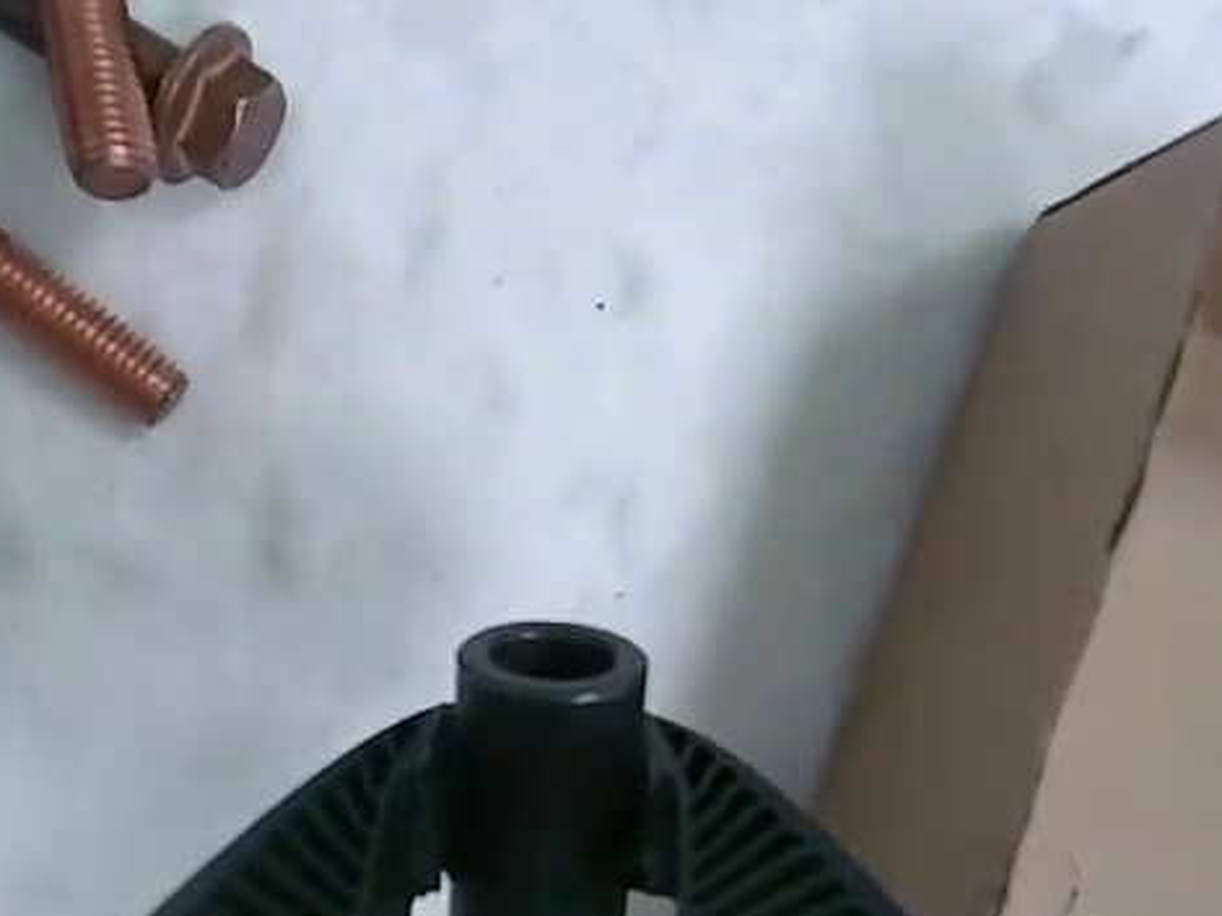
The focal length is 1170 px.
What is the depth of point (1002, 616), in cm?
15.0
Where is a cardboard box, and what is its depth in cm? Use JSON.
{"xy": [1018, 554], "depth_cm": 15.2}
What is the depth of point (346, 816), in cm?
11.0
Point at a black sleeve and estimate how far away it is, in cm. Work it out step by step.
Location: (548, 831)
Edge pixels: (442, 808), (643, 824)
Span in pixels = √((643 - 442)² + (824 - 808)²) = 202 px
Actual span ≈ 2.1 cm
Depth = focal length · actual span / span in pixels = 1170 · 2.1 / 202 = 12.2 cm
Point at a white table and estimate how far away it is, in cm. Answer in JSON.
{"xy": [499, 349], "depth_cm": 16.8}
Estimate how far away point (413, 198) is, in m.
0.17
